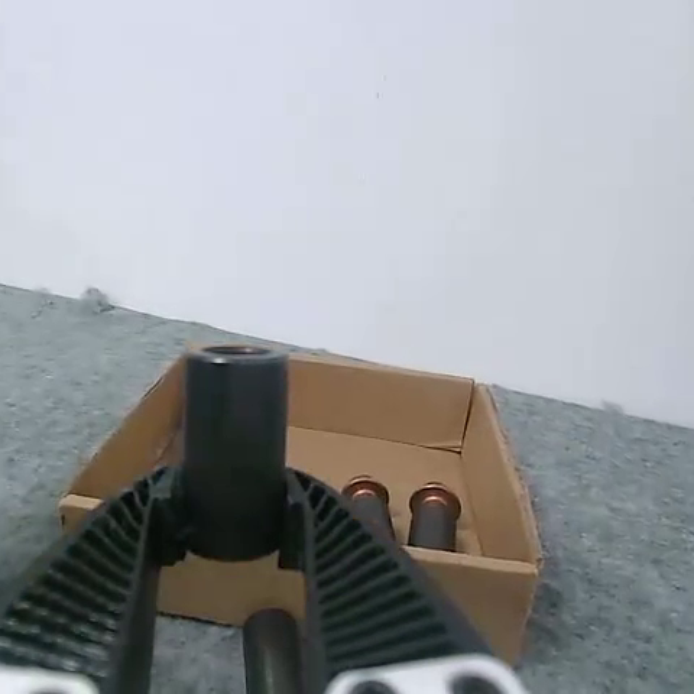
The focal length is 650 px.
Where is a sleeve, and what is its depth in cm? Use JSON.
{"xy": [234, 425], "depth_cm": 10.8}
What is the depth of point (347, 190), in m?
0.45
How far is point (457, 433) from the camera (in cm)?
34.1
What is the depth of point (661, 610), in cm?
25.0
